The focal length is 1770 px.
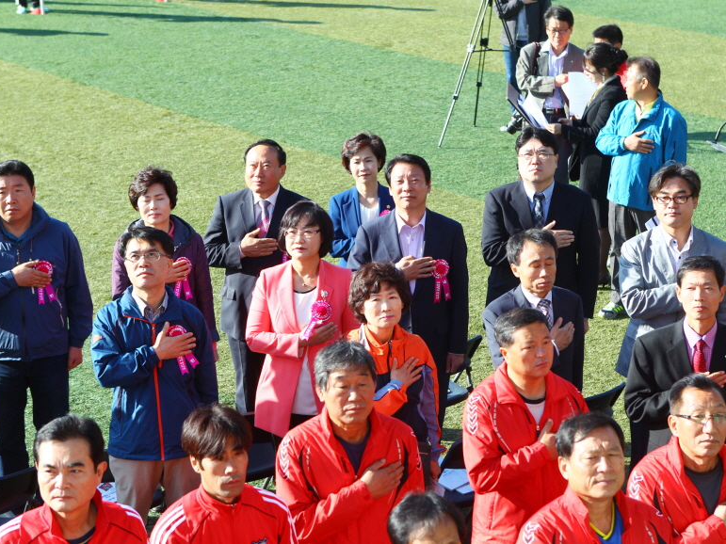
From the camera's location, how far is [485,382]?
754cm

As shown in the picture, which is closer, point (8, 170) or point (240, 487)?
point (240, 487)

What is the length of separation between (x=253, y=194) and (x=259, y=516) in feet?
14.9

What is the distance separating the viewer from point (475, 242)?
16.4 m

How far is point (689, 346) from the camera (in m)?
8.25

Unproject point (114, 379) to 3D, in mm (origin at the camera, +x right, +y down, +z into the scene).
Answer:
(-1111, 482, 7895)

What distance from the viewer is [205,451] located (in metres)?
6.58

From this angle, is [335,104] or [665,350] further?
[335,104]

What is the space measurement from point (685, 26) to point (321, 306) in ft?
90.5

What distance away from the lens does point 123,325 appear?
8176mm

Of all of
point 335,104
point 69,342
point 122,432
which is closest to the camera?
point 122,432

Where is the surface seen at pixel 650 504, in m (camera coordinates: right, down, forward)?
(1.12, 0.90, 6.86)

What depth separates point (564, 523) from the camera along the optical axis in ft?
20.6

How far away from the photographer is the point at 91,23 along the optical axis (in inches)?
1294

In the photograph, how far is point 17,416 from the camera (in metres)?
9.52

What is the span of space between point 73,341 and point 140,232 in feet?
4.28

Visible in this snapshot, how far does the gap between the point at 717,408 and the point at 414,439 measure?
4.04 feet

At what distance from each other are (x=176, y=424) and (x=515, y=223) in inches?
131

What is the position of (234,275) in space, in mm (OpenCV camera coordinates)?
(-785, 20, 10831)

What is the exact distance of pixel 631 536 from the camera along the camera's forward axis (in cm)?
629

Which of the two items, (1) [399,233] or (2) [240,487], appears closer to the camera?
(2) [240,487]

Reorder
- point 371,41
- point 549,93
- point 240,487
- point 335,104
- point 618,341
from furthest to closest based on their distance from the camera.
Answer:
point 371,41 > point 335,104 > point 549,93 > point 618,341 > point 240,487

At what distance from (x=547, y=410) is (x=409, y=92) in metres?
18.7
